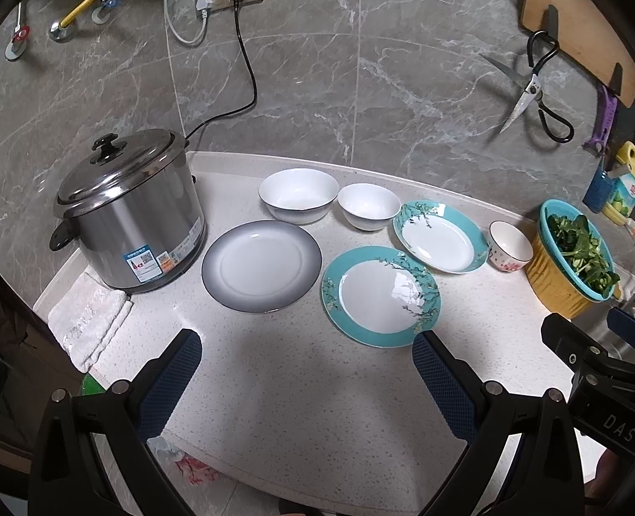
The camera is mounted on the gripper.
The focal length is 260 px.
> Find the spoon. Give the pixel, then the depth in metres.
I'd need a view that shows the spoon, and this one doesn't.
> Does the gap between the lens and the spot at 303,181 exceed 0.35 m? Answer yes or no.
Yes.
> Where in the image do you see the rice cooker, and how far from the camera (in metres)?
133,213, 0.249 m
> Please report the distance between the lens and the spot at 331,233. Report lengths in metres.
About 0.431 m.
